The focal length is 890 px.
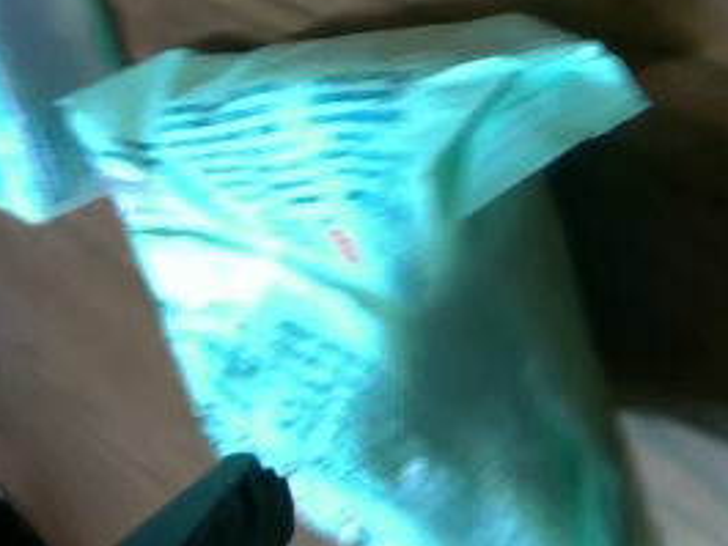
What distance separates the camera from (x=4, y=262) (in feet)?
1.03

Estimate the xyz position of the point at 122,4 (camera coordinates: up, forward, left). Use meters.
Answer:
(0.051, 0.176, 0.045)

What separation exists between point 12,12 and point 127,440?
0.571ft

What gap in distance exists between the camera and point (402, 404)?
10.4 cm

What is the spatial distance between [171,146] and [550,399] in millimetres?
68

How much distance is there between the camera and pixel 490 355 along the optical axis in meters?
0.09

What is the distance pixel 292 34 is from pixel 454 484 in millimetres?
76

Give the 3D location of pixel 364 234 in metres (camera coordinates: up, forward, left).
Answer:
(0.004, 0.101, 0.000)

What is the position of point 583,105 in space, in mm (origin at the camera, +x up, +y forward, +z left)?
(15, 79, -20)

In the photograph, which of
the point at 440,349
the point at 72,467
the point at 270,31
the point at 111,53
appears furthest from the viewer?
the point at 72,467

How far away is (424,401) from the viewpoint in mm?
100

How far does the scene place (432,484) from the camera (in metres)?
0.10

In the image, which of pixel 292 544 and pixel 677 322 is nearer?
pixel 677 322

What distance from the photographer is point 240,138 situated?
116mm

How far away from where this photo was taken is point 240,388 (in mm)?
147

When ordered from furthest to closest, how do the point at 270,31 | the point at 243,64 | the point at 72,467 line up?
the point at 72,467, the point at 270,31, the point at 243,64

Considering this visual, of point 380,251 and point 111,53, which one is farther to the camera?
point 111,53

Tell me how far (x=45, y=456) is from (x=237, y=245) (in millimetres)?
304

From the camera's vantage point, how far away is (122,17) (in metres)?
0.18

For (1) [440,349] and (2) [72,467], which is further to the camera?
(2) [72,467]

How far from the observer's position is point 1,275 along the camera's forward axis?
1.057 ft
